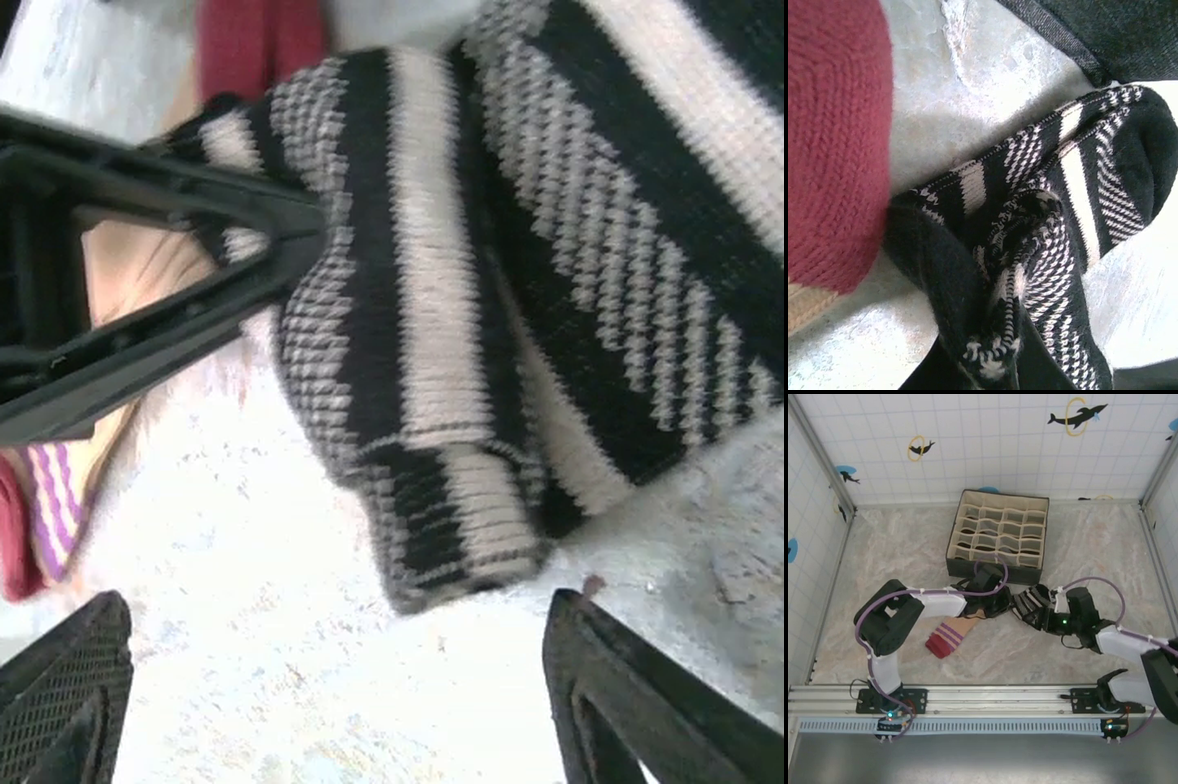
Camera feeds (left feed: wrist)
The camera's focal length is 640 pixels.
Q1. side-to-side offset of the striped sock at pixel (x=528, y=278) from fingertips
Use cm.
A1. right: 3.5 cm

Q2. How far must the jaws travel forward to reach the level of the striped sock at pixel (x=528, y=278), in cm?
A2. 4.3 cm

